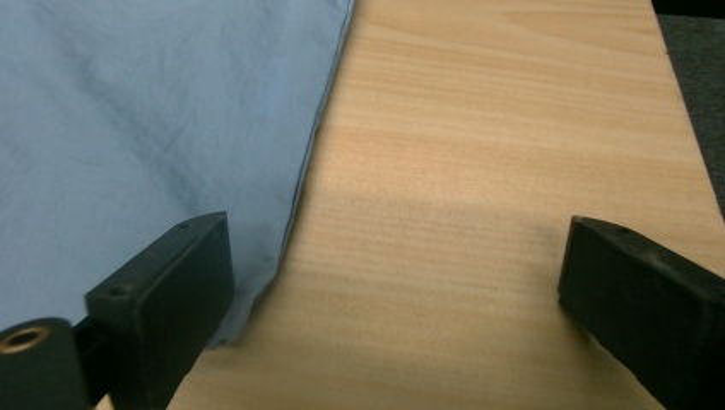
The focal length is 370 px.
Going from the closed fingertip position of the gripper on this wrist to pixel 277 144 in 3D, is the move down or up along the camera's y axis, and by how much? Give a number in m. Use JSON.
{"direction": "up", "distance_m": 0.027}

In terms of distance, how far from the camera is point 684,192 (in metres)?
0.12

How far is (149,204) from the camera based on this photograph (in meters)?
0.12

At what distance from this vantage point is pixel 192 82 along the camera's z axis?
0.14 metres

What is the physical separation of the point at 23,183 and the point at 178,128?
51 mm

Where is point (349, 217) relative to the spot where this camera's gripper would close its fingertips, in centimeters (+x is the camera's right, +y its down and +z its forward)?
(-1.3, -0.2, 0.5)

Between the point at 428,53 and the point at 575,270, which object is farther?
the point at 428,53

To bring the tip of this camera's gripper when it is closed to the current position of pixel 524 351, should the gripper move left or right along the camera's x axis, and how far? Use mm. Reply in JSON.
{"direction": "right", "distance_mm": 35}

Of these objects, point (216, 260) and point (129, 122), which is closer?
point (216, 260)

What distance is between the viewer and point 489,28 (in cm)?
15.2

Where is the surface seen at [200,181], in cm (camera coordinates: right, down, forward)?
(-5.3, -0.7, 12.1)

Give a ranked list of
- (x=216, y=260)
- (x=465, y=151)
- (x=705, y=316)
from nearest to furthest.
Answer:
1. (x=705, y=316)
2. (x=216, y=260)
3. (x=465, y=151)

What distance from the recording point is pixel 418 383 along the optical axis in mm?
97

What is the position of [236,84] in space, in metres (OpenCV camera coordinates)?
(-0.046, -0.044, 0.137)

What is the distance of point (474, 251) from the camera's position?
4.43 inches

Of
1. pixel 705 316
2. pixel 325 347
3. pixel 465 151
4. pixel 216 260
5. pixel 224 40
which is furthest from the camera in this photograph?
pixel 224 40

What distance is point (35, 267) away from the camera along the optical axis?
10.8 cm

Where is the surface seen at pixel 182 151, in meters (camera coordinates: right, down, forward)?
(-0.061, -0.018, 0.126)

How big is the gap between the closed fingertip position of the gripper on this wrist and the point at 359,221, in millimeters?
10

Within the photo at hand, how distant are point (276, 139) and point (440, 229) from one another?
6.3cm

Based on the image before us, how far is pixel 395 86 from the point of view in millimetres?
139

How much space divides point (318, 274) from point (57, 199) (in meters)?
0.09

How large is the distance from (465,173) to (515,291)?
0.132 ft

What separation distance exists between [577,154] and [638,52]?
6.1 cm

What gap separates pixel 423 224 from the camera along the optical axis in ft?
0.38

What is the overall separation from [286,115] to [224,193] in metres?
0.04
